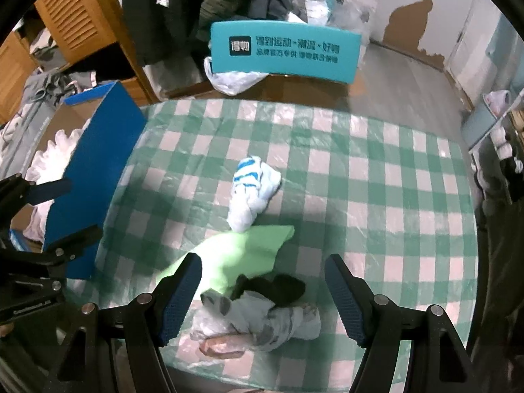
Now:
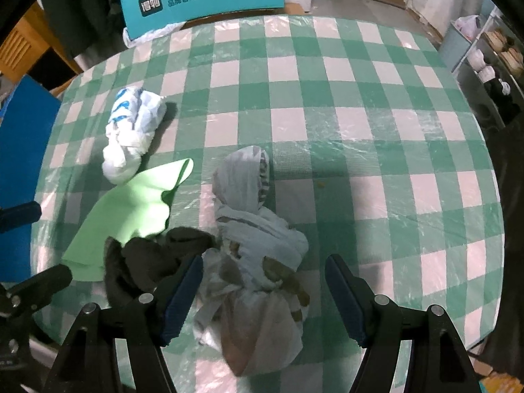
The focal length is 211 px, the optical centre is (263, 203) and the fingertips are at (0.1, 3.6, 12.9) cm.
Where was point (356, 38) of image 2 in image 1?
[409, 146]
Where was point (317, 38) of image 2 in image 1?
[383, 144]
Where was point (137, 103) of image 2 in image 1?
[261, 174]
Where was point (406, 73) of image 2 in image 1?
[435, 181]
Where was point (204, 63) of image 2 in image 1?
[303, 146]
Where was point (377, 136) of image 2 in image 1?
[406, 230]
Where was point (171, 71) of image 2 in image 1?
[276, 143]
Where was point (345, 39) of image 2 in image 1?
[401, 147]
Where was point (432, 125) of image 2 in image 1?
[442, 224]
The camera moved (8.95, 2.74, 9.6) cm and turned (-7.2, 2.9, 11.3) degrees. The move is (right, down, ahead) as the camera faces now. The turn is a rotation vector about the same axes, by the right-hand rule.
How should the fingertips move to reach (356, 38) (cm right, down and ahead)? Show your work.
Match in image 1: (409, 146)
Lens distortion: too large to triangulate
Estimated depth ~ 17.9 cm
Right of the camera ~ 11.3 cm
Down from the camera ~ -20.2 cm
From the fingertips = (right, down, depth) - fingertips = (11.3, -20.2, 17.9) - (0.1, 3.6, 12.9) = (11.2, -23.8, 5.0) cm
Between the fingers? no
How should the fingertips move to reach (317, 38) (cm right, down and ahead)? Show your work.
Match in image 1: (383, 144)
Lens distortion: too large to triangulate
Estimated depth ~ 18.4 cm
Right of the camera ~ 6.2 cm
Down from the camera ~ -19.3 cm
From the fingertips = (right, down, depth) - fingertips = (6.2, -19.3, 18.4) - (0.1, 3.6, 12.9) = (6.1, -22.9, 5.5) cm
Between the fingers? no
